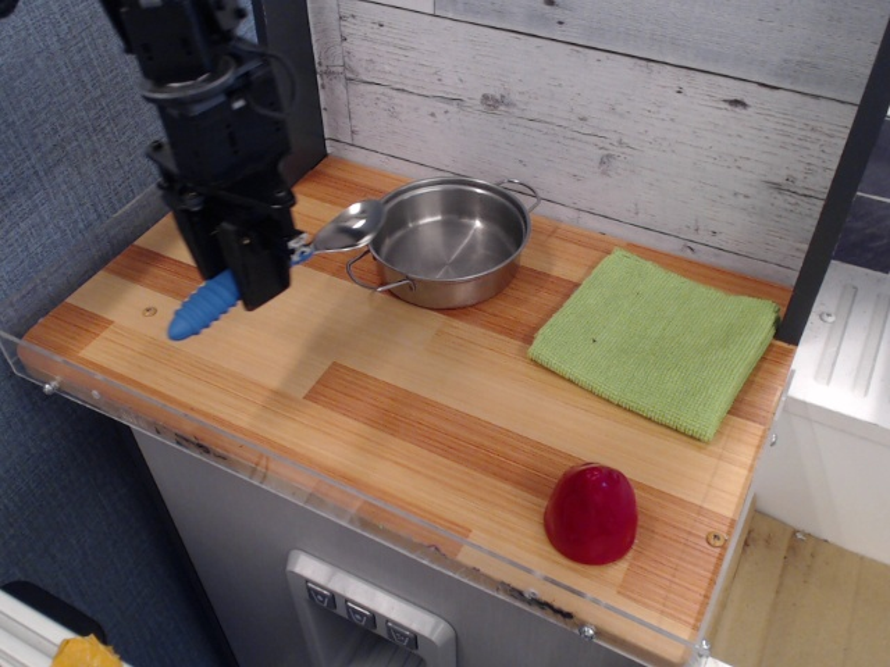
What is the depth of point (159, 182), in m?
0.415
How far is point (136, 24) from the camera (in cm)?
32.8
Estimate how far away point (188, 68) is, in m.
0.339
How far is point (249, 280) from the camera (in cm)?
38.6
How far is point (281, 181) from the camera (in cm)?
36.3
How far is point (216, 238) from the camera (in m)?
0.410
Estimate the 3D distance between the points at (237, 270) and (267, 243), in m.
0.024
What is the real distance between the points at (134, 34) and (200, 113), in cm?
3.8
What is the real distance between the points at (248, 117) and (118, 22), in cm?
6.1
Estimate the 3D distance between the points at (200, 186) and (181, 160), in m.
0.015
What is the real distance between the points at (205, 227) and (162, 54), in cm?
9.0
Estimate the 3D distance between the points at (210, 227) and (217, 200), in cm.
1.7
